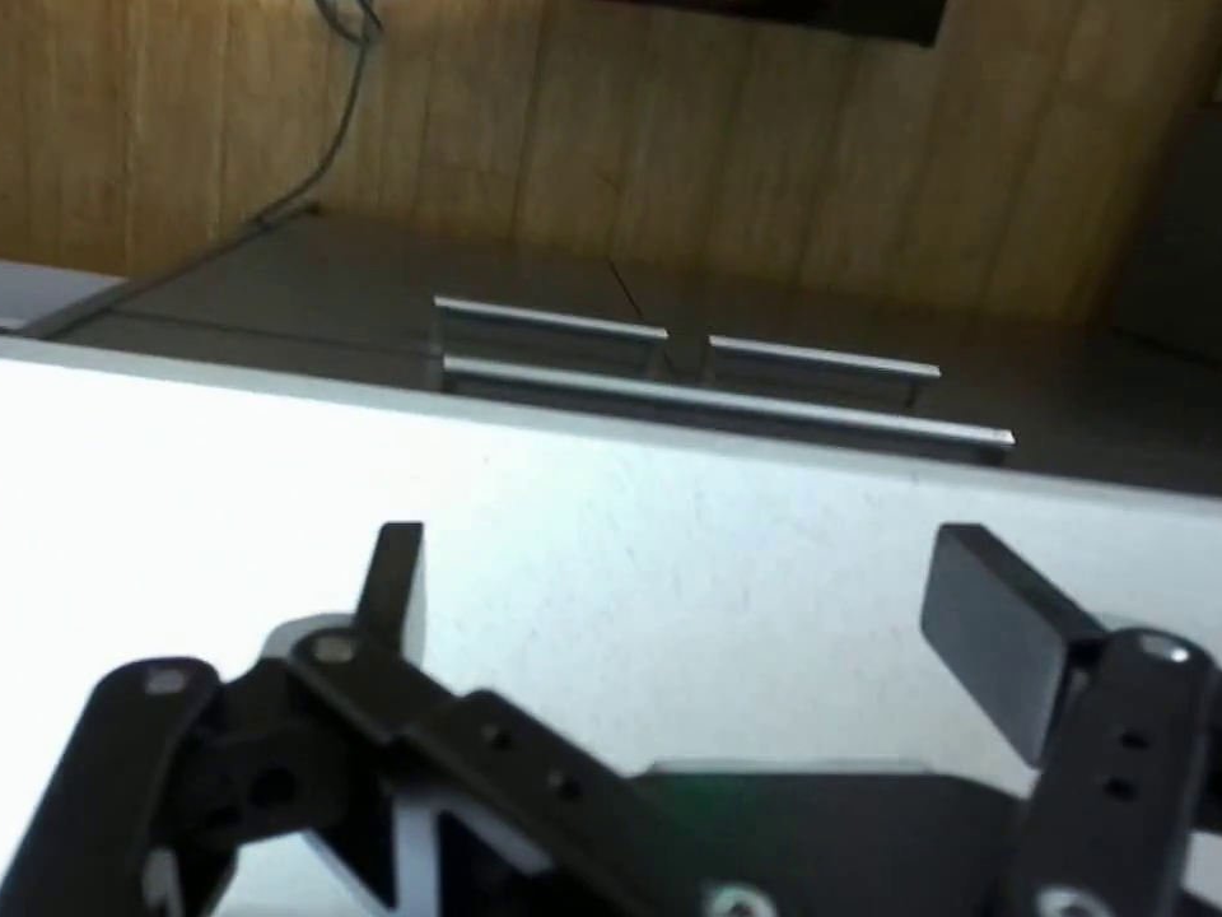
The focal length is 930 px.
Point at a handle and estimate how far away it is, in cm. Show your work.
Pixel: (992, 441)
Endpoints: (442, 370), (1013, 446)
Span in pixels = sqrt((1013 - 442)**2 + (446 - 370)**2) = 576 px
Real span ~ 40.1 cm
Depth = focal length * real span / span in pixels = 930 * 40.1 / 576 = 64.7 cm
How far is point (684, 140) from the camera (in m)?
1.57
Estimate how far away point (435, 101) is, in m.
1.55
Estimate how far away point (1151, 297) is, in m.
1.57
